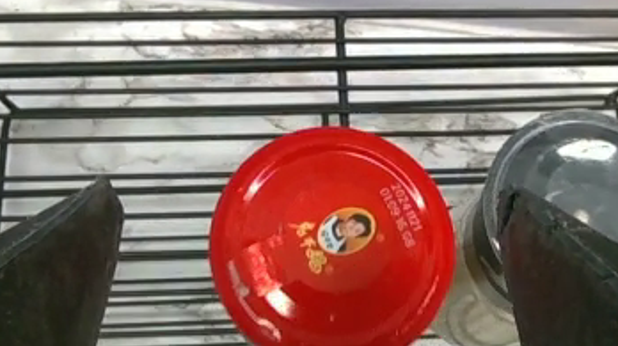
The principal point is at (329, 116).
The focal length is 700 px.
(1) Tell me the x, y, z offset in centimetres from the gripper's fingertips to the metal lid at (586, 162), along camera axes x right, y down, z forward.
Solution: (8.1, -0.5, 5.3)
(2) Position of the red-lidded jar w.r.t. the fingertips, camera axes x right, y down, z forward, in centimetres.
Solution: (0.7, 1.1, 3.5)
